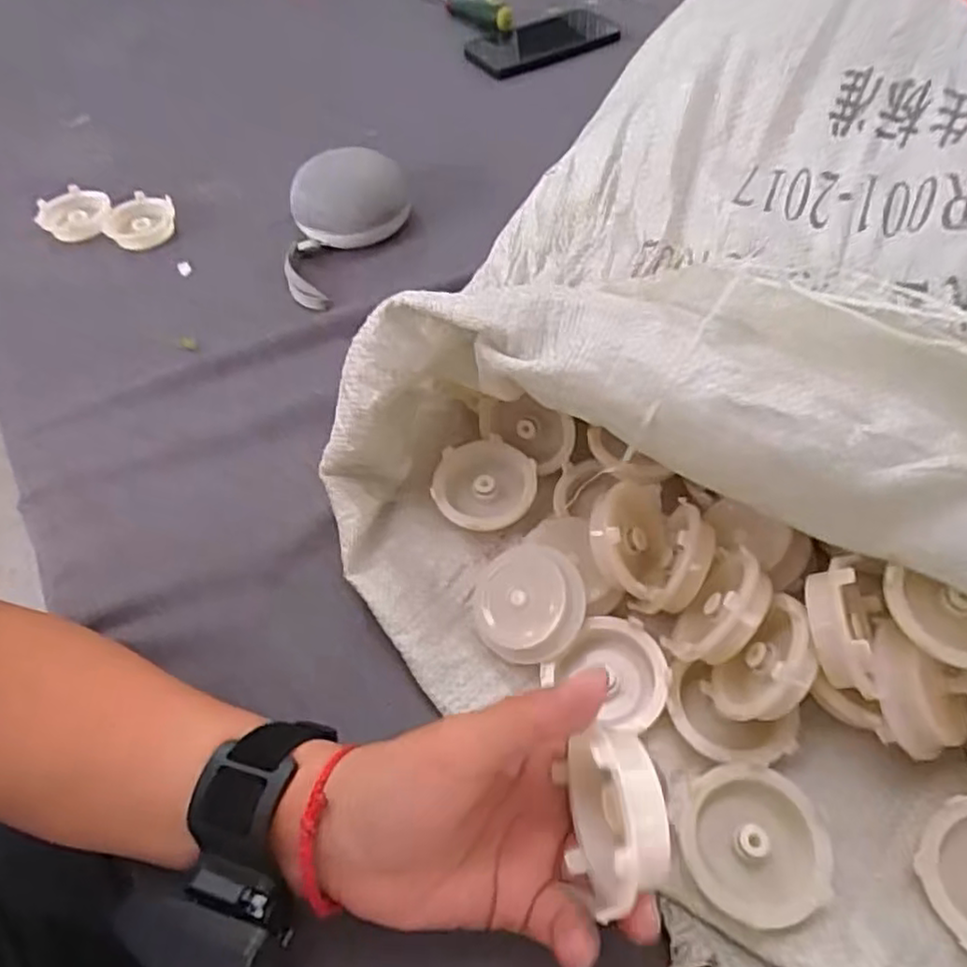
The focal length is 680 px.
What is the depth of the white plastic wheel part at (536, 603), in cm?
33.2
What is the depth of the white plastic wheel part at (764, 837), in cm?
27.9
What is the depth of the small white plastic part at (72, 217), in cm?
59.2
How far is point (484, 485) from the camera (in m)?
0.39
